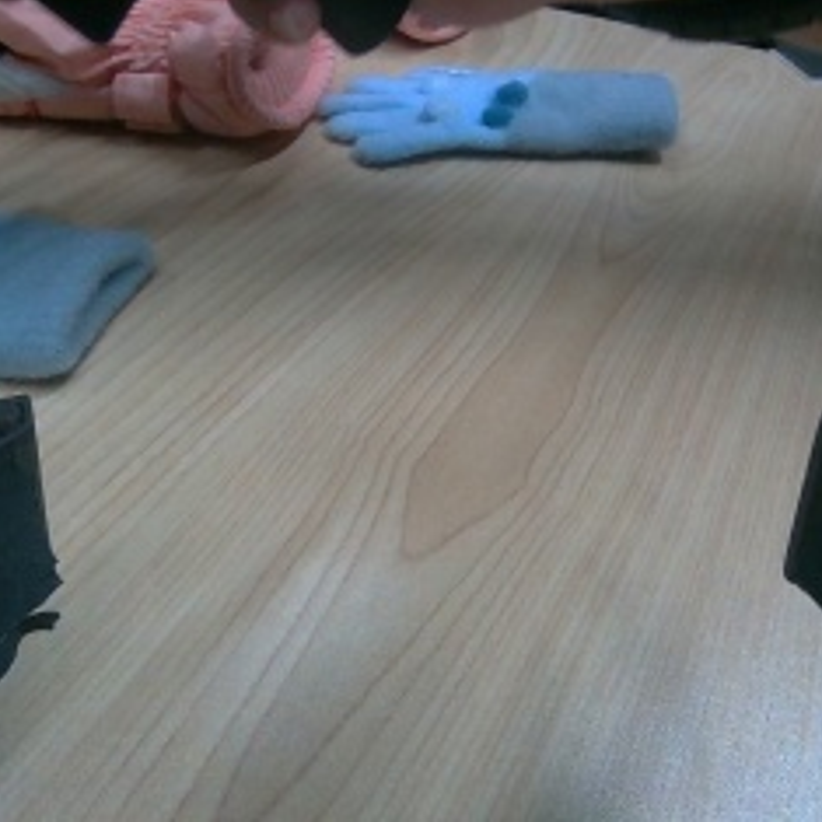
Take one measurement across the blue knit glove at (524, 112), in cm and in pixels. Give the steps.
Actual size ~ 13.1 cm
Endpoints: (327, 122), (676, 105)
Size in the image = sqrt((676 - 327)**2 + (122 - 105)**2) = 349 px
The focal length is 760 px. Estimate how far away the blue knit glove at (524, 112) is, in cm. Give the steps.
Depth = focal length * actual size / size in the image = 760 * 13.1 / 349 = 28.5 cm
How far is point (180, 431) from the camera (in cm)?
17.1
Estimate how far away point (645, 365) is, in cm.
19.4
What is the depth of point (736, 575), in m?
0.147
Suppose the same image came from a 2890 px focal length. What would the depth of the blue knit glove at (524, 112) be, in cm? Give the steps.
Depth = focal length * actual size / size in the image = 2890 * 13.1 / 349 = 108.5 cm
